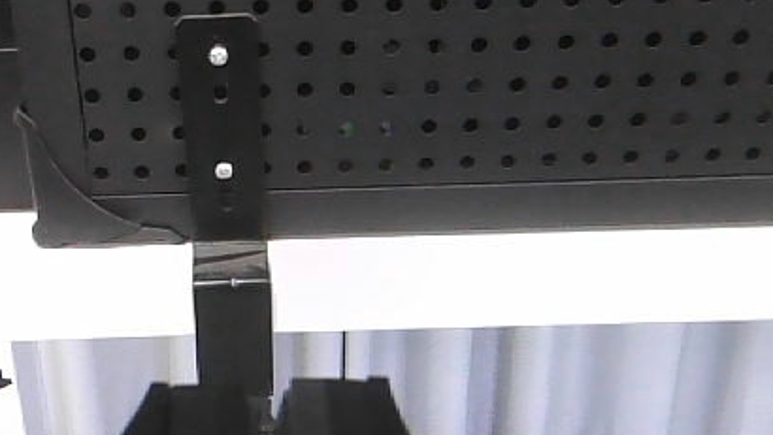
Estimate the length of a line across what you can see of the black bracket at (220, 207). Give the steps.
Actual size ≈ 2.8 cm
Endpoints: (193, 209), (262, 206)
Apparent size = √((262 - 193)² + (209 - 206)²) = 69 px
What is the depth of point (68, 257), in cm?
37.5
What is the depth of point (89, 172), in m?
0.362
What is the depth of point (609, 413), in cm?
131.5
